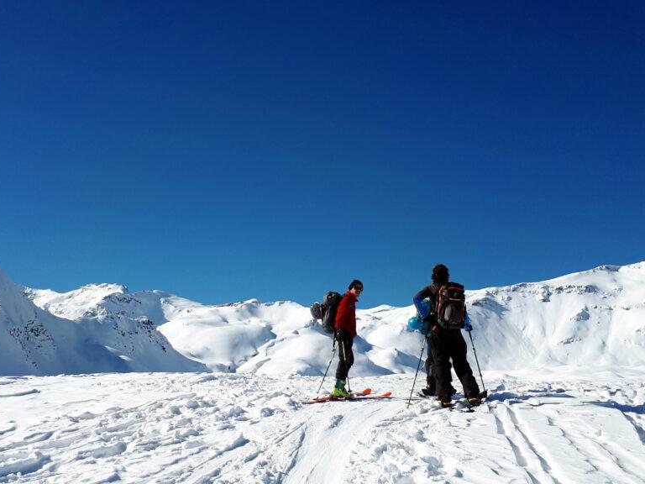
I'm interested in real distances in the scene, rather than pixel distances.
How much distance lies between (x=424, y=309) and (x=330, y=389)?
3577 millimetres

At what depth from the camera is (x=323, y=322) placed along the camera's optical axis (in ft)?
33.9

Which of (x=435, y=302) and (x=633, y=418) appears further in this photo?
(x=435, y=302)

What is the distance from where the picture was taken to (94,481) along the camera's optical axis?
15.6 feet

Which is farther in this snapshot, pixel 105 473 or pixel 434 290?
pixel 434 290

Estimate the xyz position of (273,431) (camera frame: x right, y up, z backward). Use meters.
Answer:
(-0.66, -2.52, -6.75)

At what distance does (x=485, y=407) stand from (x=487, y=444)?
7.62ft

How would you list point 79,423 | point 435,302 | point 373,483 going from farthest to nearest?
point 435,302, point 79,423, point 373,483

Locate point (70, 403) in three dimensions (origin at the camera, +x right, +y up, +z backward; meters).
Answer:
(-4.44, -2.86, -8.79)

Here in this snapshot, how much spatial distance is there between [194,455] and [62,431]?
2286 mm

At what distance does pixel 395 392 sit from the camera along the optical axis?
11.0m

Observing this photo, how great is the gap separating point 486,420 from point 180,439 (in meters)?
4.04

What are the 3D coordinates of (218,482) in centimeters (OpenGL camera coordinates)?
(-97, -225, -472)

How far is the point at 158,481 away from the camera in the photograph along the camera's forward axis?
15.5 feet

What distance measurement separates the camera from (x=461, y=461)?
510cm

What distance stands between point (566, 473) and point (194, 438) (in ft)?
13.7

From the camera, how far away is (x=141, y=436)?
641 cm

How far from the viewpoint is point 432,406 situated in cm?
830

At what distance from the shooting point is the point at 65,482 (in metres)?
4.71

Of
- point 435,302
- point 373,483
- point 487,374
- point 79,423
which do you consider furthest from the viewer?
point 487,374

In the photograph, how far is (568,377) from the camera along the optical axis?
53.7ft

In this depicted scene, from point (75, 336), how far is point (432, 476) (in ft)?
246

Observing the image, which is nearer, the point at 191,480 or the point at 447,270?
the point at 191,480
